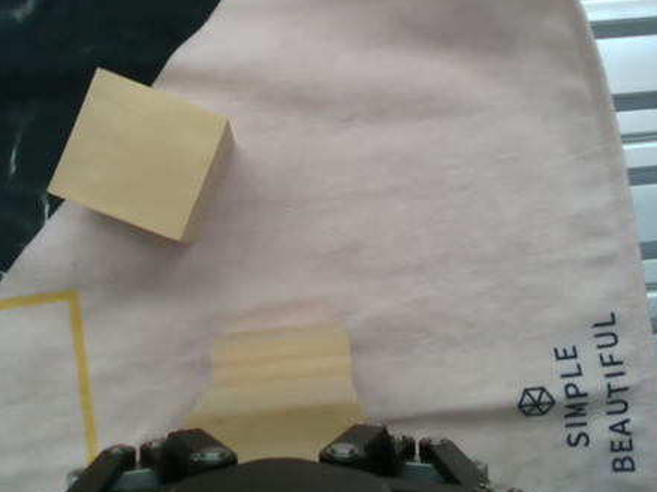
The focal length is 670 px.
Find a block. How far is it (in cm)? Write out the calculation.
Pixel: (147, 150)
Endpoints: (120, 219), (169, 95)
Apparent span = sqrt((169 - 120)**2 + (219 - 95)**2) = 133 px
True span ~ 5.8 cm
Distance from the camera = focal length * true span / apparent span = 670 * 5.8 / 133 = 29.2 cm
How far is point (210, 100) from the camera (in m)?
0.35
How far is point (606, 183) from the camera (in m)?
0.35
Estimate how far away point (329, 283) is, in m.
0.35
